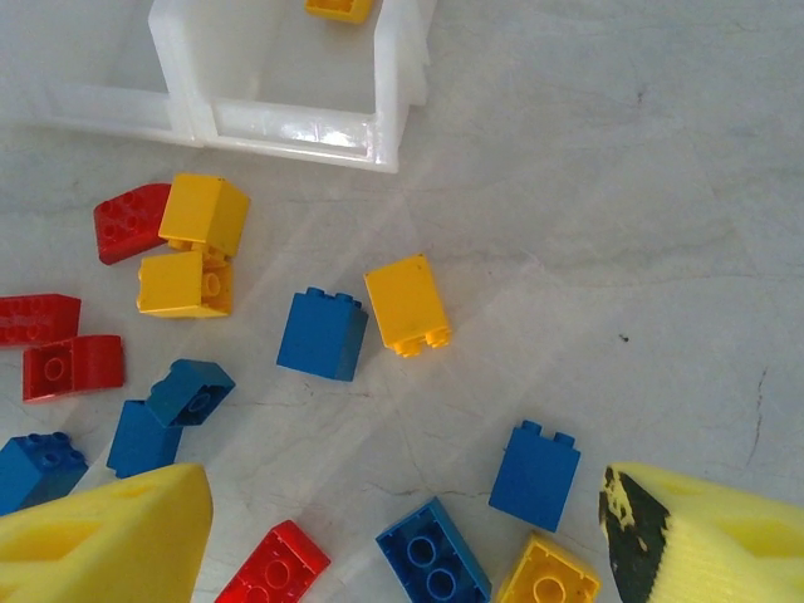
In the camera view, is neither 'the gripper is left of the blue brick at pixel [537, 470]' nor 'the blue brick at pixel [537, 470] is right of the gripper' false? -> yes
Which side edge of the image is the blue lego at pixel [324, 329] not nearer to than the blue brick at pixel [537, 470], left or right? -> right
